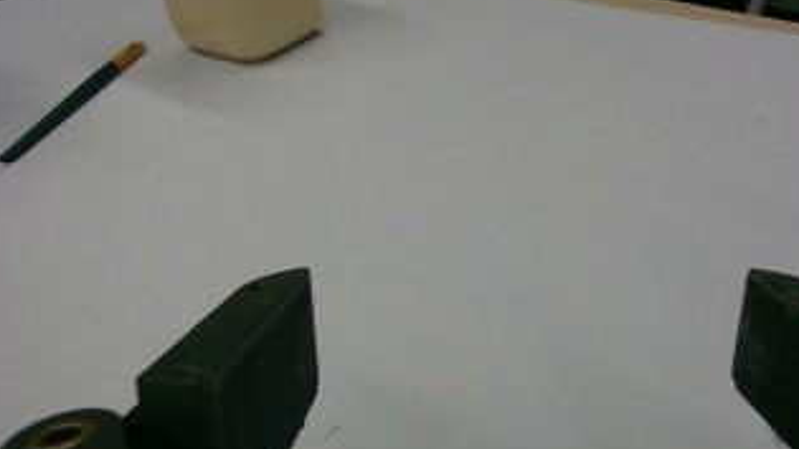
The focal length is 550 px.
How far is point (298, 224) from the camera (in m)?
0.243
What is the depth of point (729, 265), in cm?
21.7
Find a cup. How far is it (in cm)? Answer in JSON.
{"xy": [237, 3], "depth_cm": 33.4}
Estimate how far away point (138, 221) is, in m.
0.248
